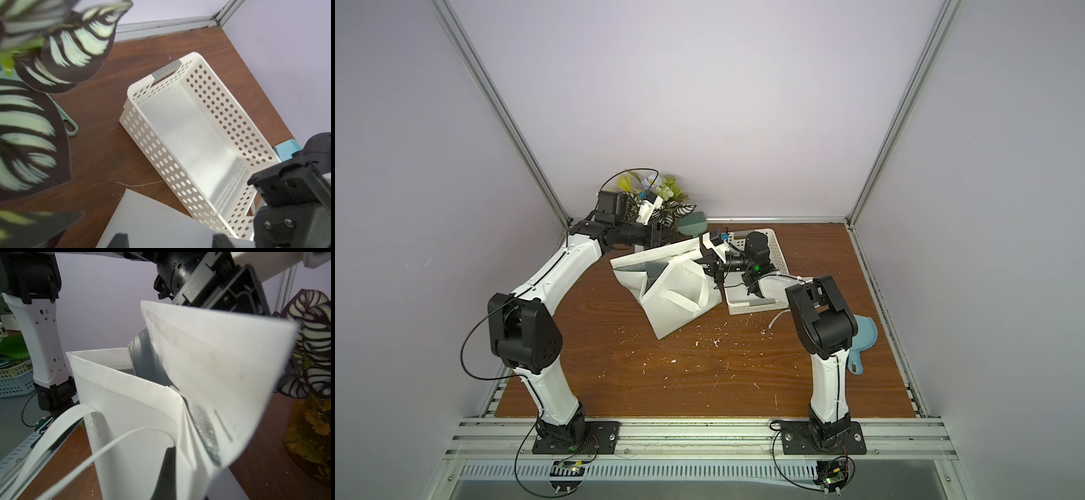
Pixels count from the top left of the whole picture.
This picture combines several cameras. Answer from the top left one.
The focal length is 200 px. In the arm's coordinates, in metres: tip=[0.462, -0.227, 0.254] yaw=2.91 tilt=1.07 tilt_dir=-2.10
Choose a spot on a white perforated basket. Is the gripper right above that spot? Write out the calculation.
White perforated basket: at (156, 76)
Where the gripper would land: (89, 245)
Offset right in the image ≈ 0.049 m
Offset up in the image ≈ 0.233 m
Image right, in the arm's axes = (cos(yaw), sin(yaw)) = (cos(2.91), sin(2.91)) = (-0.973, 0.230)
Image up, in the arm's axes = (-sin(yaw), cos(yaw)) = (-0.230, -0.973)
Move = offset right × image right + offset up × image up = 0.049 × (-0.973, 0.230) + 0.233 × (-0.230, -0.973) = (-0.101, -0.215) m
Goal = tip + move = (0.462, -0.227) + (-0.101, -0.215) = (0.361, -0.442) m
Distance to move = √((-0.101)² + (-0.215)²) = 0.238 m
Lined up (within 0.02 m)? 0.238 ≥ 0.02, so no
